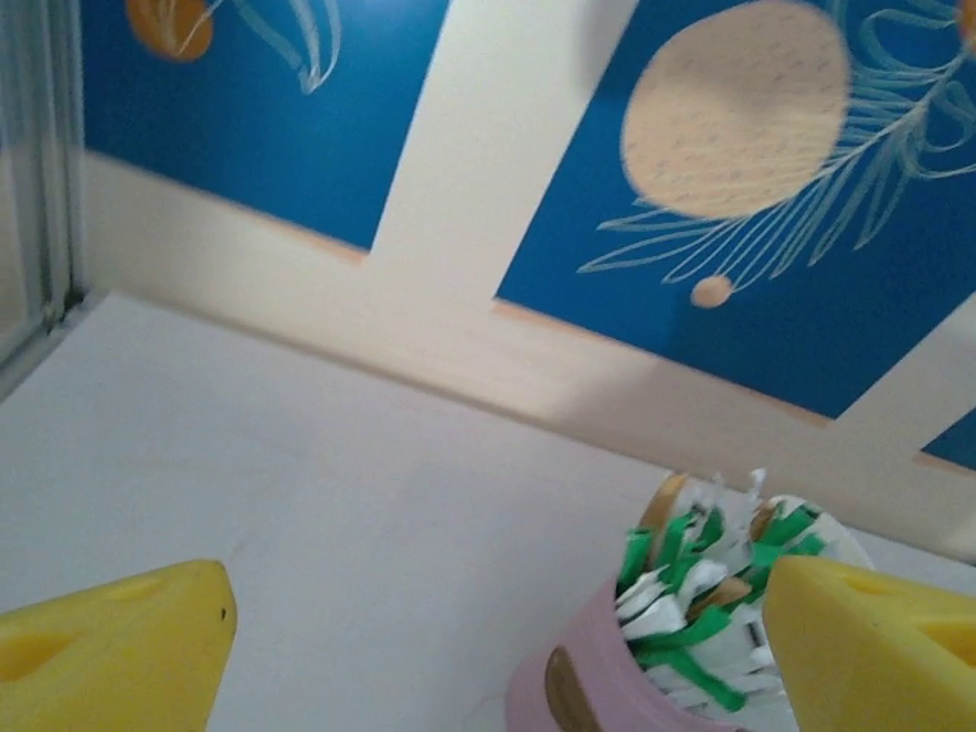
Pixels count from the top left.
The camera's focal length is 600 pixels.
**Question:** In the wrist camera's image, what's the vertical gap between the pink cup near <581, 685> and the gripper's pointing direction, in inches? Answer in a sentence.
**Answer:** On the wrist cam picture, the pink cup near <581, 685> is away from where the fingers aim, vertically, by 9.7 inches down.

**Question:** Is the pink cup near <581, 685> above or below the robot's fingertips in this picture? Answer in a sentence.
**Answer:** The pink cup near <581, 685> appears below the robot's fingertips in the picture.

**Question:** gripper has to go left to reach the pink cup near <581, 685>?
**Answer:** No.

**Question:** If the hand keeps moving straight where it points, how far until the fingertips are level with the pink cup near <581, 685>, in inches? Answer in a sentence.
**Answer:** Depth-wise, along the approach, the pink cup near <581, 685> lies in front of the fingers by 6.4 inches.

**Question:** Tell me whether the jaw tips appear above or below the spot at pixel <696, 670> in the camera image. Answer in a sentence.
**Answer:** The jaw tips appear above the spot at pixel <696, 670> in the camera image.

